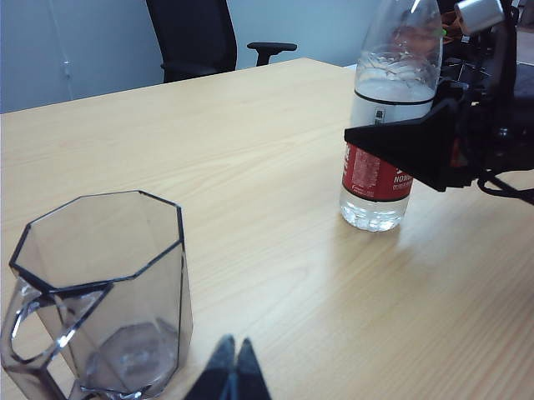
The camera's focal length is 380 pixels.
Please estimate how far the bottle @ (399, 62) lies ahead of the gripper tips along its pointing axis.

23.6 cm

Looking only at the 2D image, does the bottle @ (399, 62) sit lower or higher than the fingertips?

higher

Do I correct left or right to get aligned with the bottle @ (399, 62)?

right

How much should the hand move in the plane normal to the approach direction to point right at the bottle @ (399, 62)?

10.1 cm right, 3.2 cm up

